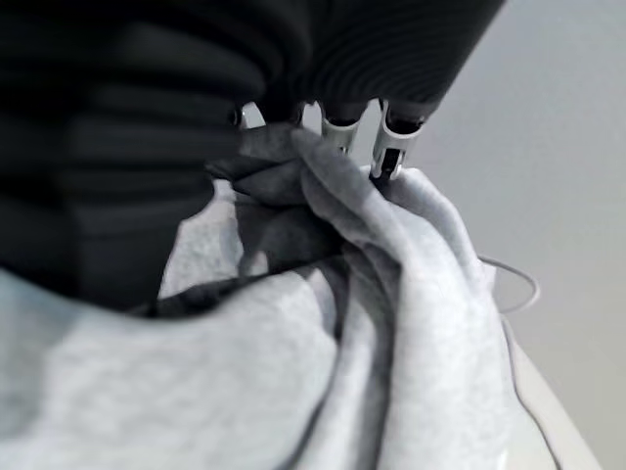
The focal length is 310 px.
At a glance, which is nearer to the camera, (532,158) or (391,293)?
(391,293)

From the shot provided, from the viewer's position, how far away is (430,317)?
0.252 ft

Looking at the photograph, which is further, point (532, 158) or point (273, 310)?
point (532, 158)

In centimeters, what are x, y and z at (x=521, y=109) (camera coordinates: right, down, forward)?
(29.2, -18.3, 40.3)

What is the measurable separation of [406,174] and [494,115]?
1.301ft

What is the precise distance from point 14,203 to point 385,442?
8.6cm

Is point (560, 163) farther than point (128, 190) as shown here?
Yes

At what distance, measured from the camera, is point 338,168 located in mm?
92

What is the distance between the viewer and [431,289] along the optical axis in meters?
0.080

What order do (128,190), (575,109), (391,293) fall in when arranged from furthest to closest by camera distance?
1. (575,109)
2. (391,293)
3. (128,190)

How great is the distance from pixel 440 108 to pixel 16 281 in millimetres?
492

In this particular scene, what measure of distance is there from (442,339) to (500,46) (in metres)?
0.499

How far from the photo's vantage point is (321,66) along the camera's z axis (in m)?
0.070

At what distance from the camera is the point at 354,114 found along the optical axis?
10.6 cm

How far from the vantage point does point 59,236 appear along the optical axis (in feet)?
0.175

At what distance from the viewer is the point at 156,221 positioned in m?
0.063

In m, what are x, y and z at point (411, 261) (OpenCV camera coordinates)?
(0.029, 0.003, 0.080)

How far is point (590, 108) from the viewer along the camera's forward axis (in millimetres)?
380

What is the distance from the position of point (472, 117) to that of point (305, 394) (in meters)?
0.473

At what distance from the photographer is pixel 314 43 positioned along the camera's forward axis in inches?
2.43

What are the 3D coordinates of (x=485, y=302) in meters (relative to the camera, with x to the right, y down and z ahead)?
(0.059, 0.016, 0.097)

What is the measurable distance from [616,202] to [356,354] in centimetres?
48.7

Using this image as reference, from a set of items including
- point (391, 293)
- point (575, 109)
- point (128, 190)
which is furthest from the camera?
point (575, 109)
